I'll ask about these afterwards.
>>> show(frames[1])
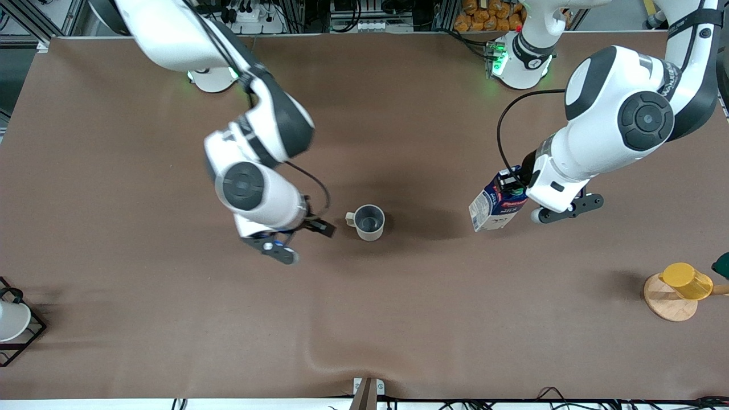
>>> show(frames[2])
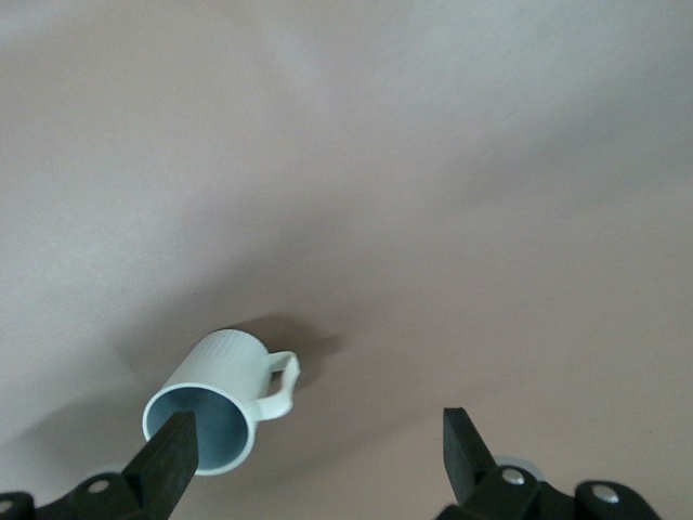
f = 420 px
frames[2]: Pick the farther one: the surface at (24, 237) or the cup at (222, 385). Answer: The surface at (24, 237)
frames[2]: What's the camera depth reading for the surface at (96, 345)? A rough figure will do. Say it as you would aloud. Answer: Thirty-nine centimetres
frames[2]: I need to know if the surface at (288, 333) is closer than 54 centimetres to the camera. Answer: Yes
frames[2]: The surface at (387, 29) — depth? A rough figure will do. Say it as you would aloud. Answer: Thirty-two centimetres
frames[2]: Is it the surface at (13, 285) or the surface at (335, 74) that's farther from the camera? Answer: The surface at (13, 285)
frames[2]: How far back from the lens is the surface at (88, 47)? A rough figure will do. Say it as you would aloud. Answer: Thirty-two centimetres
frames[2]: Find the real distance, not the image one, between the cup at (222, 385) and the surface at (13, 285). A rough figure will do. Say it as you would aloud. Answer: Twenty-five centimetres
